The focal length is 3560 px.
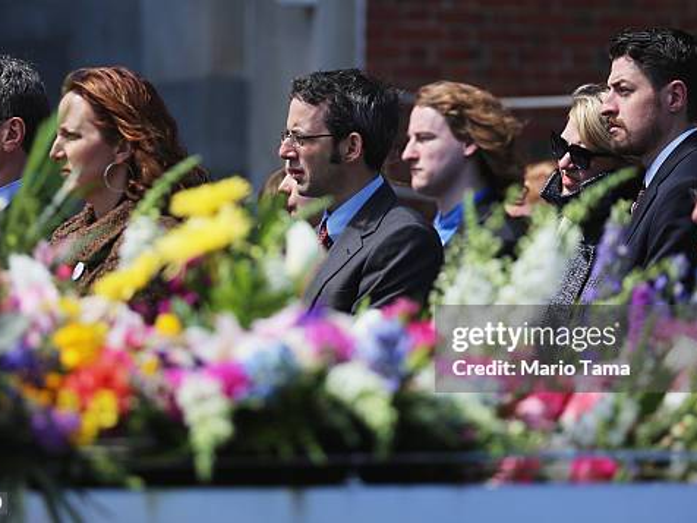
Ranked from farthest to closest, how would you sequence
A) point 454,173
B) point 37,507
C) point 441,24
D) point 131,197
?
point 441,24 → point 454,173 → point 131,197 → point 37,507

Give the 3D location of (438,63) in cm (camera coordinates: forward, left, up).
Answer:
(1775, -45, 98)

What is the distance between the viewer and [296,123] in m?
10.3

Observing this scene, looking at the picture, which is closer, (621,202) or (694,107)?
(621,202)

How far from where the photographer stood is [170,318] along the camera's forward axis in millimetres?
5868

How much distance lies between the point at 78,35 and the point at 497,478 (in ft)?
59.9

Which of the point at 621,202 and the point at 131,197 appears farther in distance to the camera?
the point at 131,197

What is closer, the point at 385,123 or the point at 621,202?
the point at 621,202

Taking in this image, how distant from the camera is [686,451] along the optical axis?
6011mm

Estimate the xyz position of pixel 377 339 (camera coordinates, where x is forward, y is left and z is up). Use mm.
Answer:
(5684, -46, -124)

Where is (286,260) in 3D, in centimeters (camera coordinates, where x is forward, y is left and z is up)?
(621, 11, 0)

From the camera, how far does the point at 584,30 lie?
58.8ft

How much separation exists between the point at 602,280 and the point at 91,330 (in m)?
1.51

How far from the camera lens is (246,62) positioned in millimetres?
23079

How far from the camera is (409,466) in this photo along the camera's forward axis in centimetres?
564

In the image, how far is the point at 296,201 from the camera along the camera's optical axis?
38.0 ft

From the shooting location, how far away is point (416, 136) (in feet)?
41.0

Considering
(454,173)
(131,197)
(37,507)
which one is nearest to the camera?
(37,507)

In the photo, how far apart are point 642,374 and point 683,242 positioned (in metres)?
2.95

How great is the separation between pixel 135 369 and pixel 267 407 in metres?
0.24

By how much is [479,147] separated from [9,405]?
23.0 ft

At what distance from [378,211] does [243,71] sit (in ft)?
43.9

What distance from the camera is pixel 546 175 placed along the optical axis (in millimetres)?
13483
